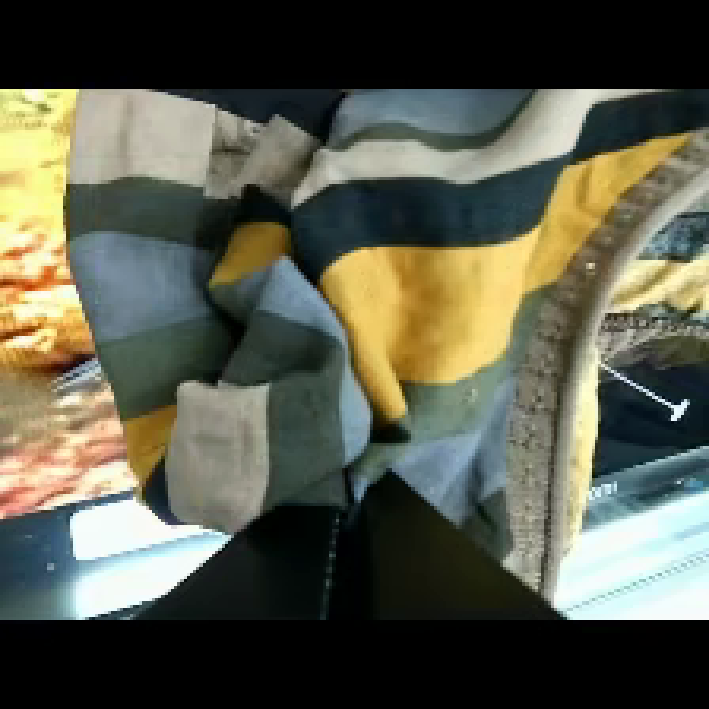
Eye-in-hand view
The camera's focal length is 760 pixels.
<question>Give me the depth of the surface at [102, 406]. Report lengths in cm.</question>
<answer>About 19.8 cm</answer>
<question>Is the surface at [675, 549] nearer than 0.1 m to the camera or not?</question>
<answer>No</answer>
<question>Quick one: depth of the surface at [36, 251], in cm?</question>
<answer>About 17.9 cm</answer>
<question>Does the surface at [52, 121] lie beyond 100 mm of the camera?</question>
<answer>Yes</answer>
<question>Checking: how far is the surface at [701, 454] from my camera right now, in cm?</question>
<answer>About 32.0 cm</answer>
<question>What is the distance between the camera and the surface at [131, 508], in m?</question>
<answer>About 0.212 m</answer>
